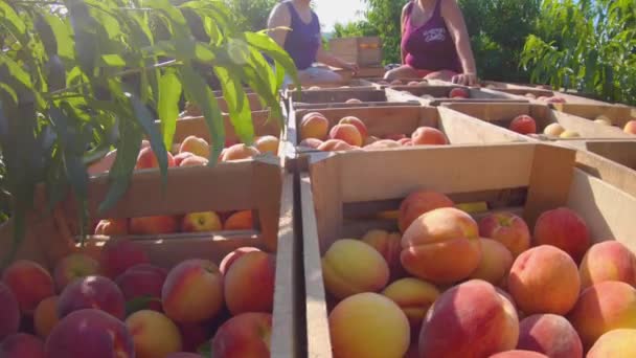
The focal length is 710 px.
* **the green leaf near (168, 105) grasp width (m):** 0.03
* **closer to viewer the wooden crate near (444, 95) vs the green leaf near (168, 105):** green leaf
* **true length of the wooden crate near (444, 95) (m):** 0.45
